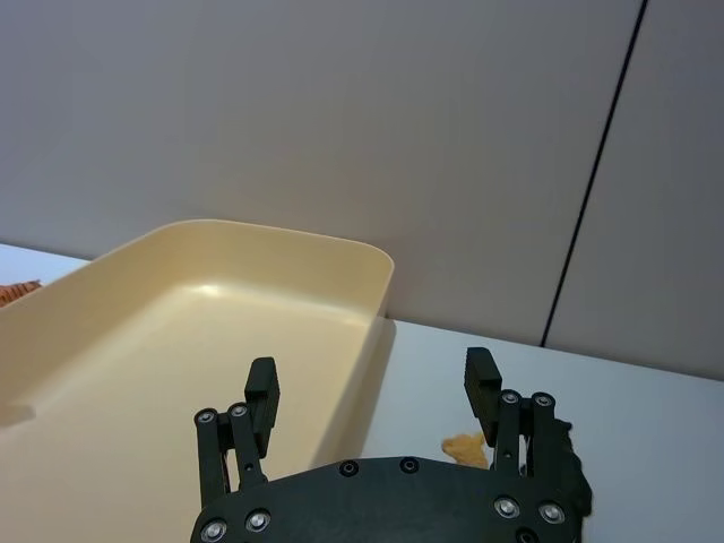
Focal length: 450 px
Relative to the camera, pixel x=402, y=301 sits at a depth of 481 mm.
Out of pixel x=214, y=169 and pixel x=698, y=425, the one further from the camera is pixel x=214, y=169.
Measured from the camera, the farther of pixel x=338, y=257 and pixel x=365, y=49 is pixel x=338, y=257.
